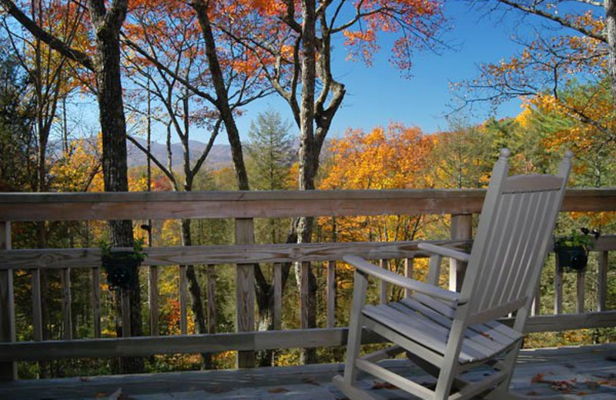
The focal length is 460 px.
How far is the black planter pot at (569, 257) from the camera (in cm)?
269.3
